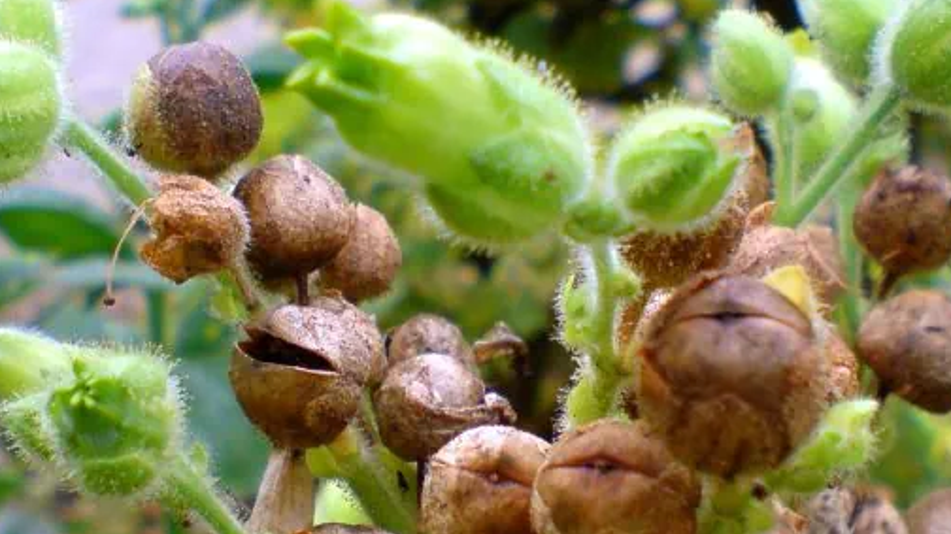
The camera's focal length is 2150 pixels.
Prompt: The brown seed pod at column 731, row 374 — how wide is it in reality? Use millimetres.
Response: 11 mm

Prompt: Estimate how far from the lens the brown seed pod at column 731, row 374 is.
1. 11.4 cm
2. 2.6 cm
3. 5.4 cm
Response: 1

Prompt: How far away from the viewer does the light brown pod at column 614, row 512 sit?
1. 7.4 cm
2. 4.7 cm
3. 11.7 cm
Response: 3

